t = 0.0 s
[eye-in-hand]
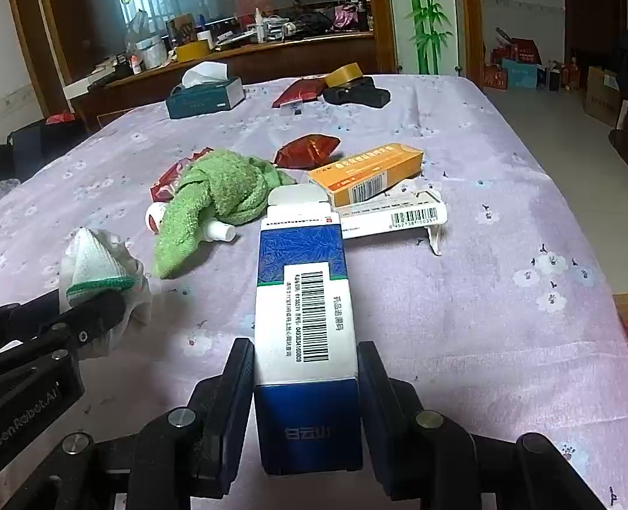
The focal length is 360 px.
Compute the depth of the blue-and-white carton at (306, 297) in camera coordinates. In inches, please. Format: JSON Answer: {"estimate_in": 5.0}
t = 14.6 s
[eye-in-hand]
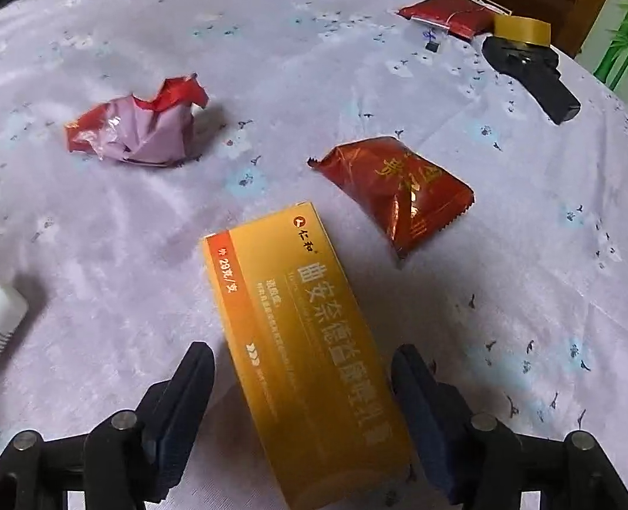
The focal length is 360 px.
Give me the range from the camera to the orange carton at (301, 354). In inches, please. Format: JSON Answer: {"estimate_in": 4.6}
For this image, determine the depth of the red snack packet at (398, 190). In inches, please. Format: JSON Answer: {"estimate_in": 5.7}
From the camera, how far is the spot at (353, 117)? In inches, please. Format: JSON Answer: {"estimate_in": 8.3}
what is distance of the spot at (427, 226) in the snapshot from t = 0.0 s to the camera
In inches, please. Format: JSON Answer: {"estimate_in": 9.6}
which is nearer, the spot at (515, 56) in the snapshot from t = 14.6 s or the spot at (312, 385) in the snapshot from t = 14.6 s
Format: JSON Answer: {"estimate": "spot at (312, 385) in the snapshot from t = 14.6 s"}
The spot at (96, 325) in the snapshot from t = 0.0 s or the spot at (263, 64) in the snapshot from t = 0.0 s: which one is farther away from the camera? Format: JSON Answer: {"estimate": "spot at (263, 64) in the snapshot from t = 0.0 s"}
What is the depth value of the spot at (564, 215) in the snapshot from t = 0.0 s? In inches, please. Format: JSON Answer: {"estimate_in": 10.1}
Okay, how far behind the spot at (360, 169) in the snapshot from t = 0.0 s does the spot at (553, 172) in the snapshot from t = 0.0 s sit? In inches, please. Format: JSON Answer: {"estimate_in": 57.6}
